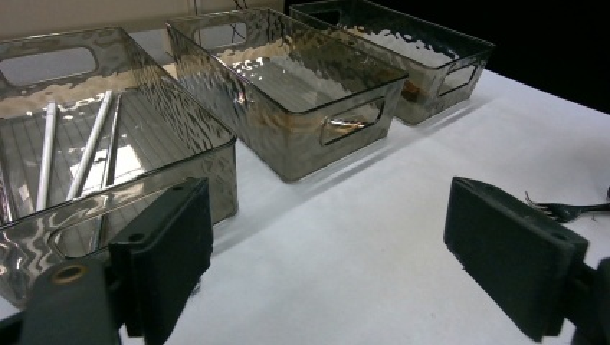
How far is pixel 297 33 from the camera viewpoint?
0.429 m

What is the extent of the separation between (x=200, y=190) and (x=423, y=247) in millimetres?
213

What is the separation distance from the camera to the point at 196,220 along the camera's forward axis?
0.280 ft

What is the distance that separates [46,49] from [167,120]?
0.136 metres

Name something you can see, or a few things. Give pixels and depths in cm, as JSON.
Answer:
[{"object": "fork", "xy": [558, 210], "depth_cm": 29.1}]

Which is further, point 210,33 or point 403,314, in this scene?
point 210,33

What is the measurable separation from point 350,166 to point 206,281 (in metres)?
0.177

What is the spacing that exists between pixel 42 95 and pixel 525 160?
54.8cm

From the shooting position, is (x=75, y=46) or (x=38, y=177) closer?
(x=38, y=177)

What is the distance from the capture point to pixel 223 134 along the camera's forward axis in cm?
22.8

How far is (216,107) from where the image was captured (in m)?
0.353

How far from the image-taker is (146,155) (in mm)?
302

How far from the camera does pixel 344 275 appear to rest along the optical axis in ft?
0.750

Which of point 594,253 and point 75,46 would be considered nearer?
point 594,253

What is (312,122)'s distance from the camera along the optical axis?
25.9 centimetres

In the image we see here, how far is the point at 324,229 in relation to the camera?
0.848 ft

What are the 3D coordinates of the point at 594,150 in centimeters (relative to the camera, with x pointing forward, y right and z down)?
(38.1, 35.6, -2.8)

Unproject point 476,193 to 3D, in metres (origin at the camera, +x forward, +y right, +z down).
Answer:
(0.083, 0.046, 0.005)
